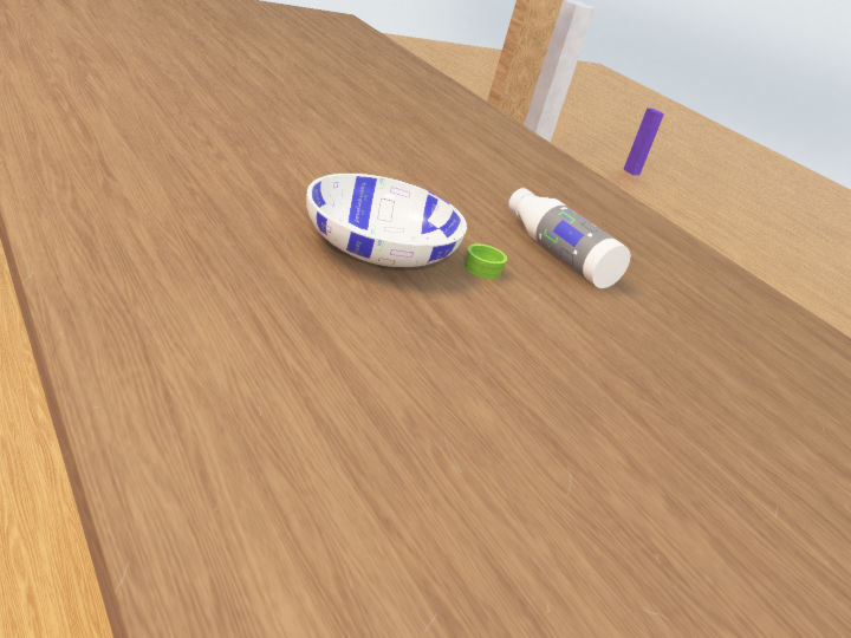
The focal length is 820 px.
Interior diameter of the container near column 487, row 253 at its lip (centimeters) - 3.3 cm
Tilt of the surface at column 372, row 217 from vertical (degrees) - 61 deg
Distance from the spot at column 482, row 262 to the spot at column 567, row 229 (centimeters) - 11.9 cm
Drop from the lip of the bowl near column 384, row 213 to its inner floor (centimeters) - 4.1 cm
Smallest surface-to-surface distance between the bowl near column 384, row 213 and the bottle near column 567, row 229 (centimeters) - 11.1 cm
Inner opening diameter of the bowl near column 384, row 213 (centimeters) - 14.6 cm
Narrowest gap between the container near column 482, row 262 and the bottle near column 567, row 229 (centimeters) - 7.7 cm
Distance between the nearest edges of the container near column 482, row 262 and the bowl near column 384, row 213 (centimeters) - 1.5 cm
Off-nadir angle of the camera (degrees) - 61 deg
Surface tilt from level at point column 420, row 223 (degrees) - 38 deg
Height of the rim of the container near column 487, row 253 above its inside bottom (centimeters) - 1.6 cm
